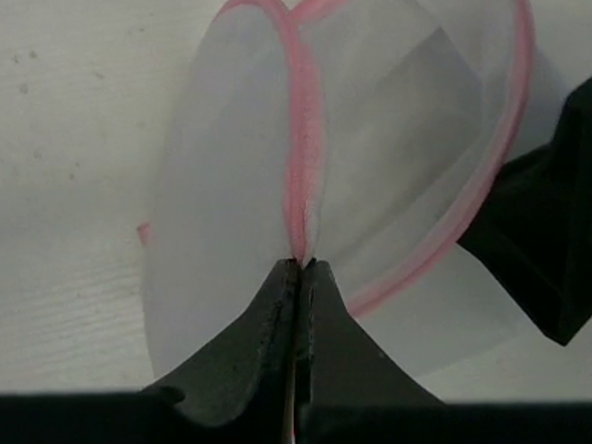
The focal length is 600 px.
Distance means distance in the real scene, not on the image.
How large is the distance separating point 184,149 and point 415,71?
115mm

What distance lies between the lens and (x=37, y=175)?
0.947 ft

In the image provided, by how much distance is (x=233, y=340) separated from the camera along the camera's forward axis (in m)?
0.096

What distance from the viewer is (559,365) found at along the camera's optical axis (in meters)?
0.319

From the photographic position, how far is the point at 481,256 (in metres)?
0.246

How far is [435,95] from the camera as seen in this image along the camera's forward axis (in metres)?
0.279

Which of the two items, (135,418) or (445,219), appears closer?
(135,418)

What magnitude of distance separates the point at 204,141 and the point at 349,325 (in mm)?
189

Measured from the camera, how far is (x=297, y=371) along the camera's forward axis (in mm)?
88

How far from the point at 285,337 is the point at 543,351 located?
0.862 ft

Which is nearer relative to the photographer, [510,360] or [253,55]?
[253,55]

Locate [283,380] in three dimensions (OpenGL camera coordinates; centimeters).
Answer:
(-0.2, -2.2, -8.5)

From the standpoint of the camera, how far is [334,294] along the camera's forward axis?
0.119m

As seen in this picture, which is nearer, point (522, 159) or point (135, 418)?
point (135, 418)

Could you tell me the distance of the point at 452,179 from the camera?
27.9 centimetres

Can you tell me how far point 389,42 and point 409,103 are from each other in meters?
0.030

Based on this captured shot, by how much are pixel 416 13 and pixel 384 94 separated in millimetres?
41

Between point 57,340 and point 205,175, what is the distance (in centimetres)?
11.2

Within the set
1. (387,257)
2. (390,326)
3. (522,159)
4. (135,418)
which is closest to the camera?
(135,418)

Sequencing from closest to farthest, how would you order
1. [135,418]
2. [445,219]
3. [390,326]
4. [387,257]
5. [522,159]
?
[135,418] < [522,159] < [445,219] < [387,257] < [390,326]

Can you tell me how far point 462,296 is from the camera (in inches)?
12.17

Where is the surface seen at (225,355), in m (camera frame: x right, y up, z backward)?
(-0.010, -0.019, -0.090)

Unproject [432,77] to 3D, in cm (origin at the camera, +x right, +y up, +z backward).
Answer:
(6.5, 6.9, -27.7)
